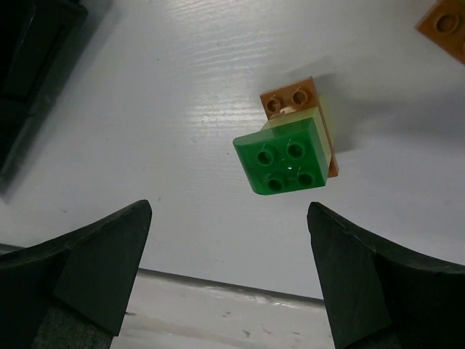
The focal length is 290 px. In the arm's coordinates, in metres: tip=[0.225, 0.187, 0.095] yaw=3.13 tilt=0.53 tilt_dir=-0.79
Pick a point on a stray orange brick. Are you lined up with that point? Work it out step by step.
Stray orange brick: pixel (443, 30)
Where the gripper would land: (274, 147)
Error right in the image ≈ 0.082 m
Error up in the image ≈ 0.083 m
Image right, in the arm's axes = (cos(yaw), sin(yaw)) = (cos(3.13), sin(3.13)) = (-1.000, 0.012)
Image up, in the arm's axes = (-sin(yaw), cos(yaw)) = (-0.012, -1.000)
Move = error right * image right + error up * image up = 0.082 * (-1.000, 0.012) + 0.083 * (-0.012, -1.000) = (-0.083, -0.082) m
Goal = tip + move = (0.225, 0.187) + (-0.083, -0.082) = (0.142, 0.105) m
Distance to move = sqrt((-0.083)^2 + (-0.082)^2) = 0.117 m
Lined up (within 0.02 m)? 0.117 >= 0.02, so no
